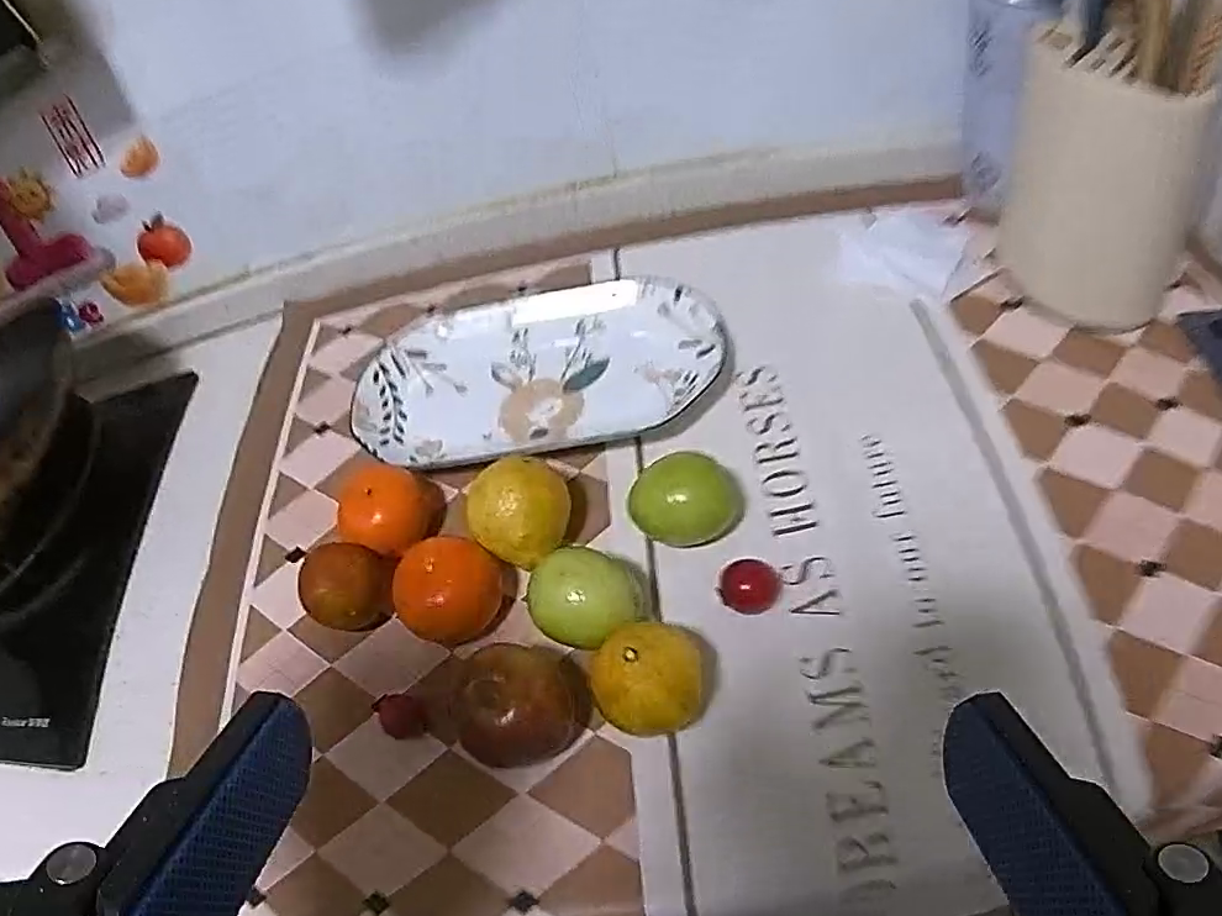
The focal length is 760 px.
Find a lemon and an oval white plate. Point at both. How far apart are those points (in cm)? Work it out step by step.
Lemon: pixel (519, 501), depth ≈ 42.7 cm
Oval white plate: pixel (601, 362), depth ≈ 54.6 cm
Gap across the image ≈ 10.6 cm
Depth gap = 54.6 − 42.7 = 11.9 cm
Total distance = √(gap across the image² + depth gap²) = √(10.6² + 11.9²) = 15.9 cm
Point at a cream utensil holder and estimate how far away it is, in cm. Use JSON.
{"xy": [1109, 151], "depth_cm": 37.9}
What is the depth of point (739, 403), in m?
0.509
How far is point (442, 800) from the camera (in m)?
0.378
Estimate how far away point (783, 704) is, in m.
0.381
